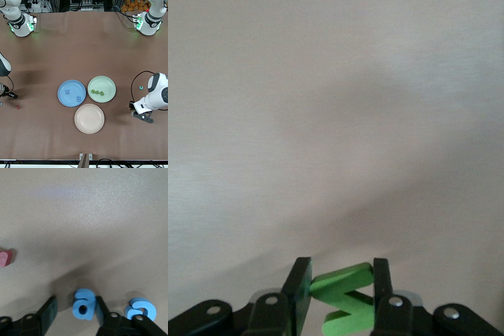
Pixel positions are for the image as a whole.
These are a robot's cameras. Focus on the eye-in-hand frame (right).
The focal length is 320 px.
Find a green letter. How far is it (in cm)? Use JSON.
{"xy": [346, 294], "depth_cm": 14.6}
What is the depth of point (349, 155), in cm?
19.9
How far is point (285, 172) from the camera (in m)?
0.194
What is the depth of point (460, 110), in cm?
20.6
